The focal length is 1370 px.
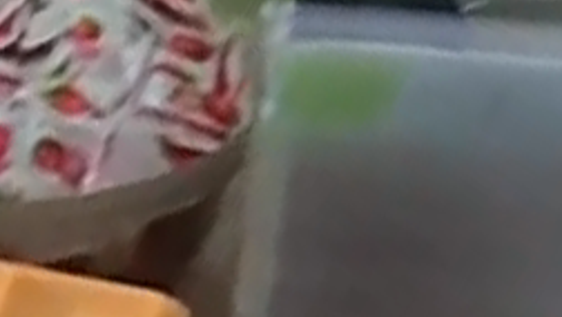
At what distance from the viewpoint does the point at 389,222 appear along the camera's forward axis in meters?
0.433

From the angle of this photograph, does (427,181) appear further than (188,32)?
No

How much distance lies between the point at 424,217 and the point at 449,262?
0.022m

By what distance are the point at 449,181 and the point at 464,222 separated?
14 millimetres

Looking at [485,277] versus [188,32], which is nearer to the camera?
[485,277]

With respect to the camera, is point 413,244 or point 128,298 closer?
point 413,244

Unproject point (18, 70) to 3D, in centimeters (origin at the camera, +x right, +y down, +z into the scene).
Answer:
(-13.1, -4.4, 68.3)

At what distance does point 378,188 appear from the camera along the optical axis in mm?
425

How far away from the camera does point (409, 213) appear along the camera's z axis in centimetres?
43.0

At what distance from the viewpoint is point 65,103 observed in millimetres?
634

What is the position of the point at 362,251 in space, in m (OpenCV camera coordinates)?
(0.026, 0.030, 0.442)

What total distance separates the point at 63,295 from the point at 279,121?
12.2cm

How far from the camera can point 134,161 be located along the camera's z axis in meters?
0.590

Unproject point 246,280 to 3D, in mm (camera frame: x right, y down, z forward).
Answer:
(-12, 41, 458)

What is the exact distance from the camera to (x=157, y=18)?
70.2 centimetres

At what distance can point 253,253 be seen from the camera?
1.479 ft

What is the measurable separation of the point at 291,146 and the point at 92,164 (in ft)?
0.607

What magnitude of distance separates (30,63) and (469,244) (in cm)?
32.0

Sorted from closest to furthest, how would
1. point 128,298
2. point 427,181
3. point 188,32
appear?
point 427,181, point 128,298, point 188,32

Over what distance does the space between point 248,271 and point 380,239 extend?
47 mm

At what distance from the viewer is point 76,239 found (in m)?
0.545

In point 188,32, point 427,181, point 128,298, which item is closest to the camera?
point 427,181

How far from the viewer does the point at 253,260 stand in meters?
0.452
